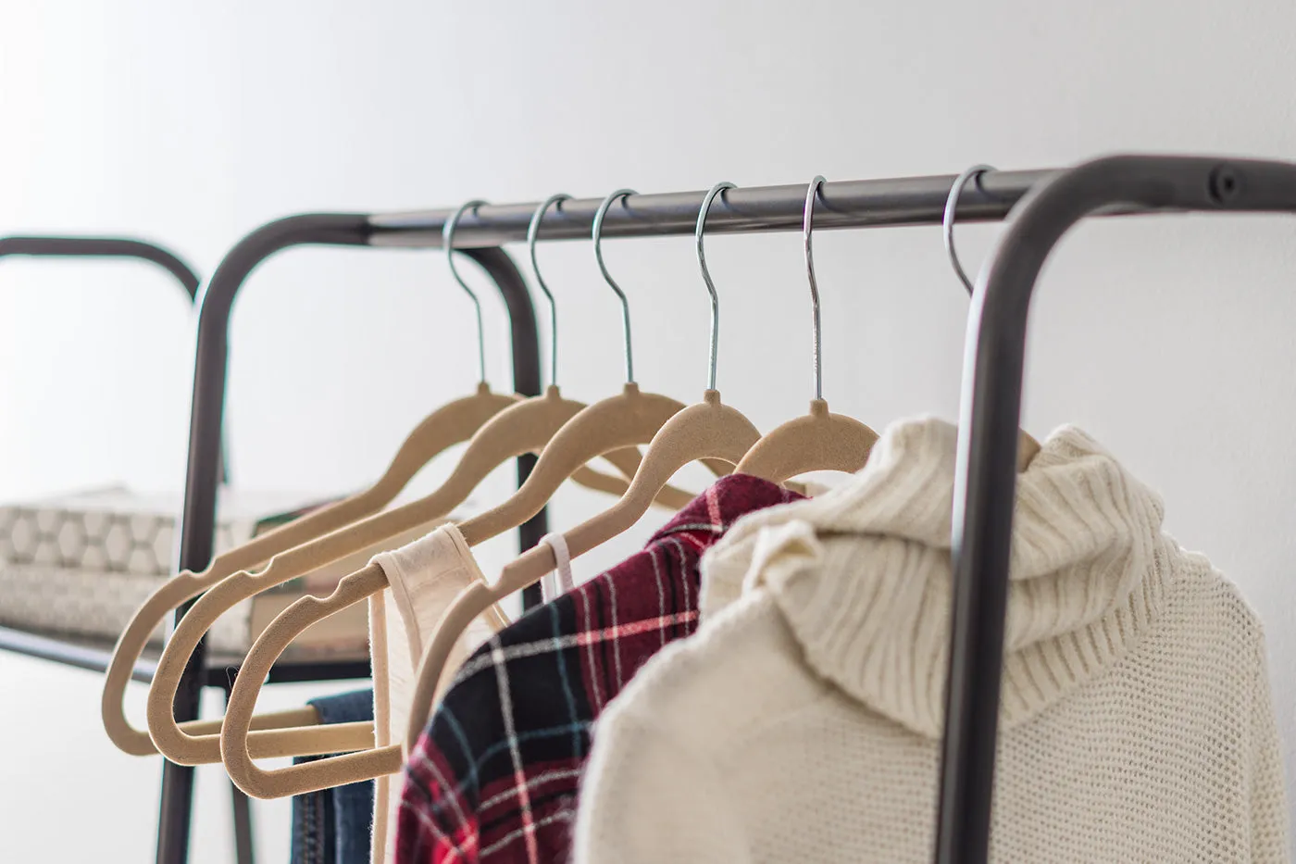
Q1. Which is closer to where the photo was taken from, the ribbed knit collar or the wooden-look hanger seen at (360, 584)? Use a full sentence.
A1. Of the two, the ribbed knit collar and the wooden-look hanger seen at (360, 584), the one nearest the camera is the ribbed knit collar.

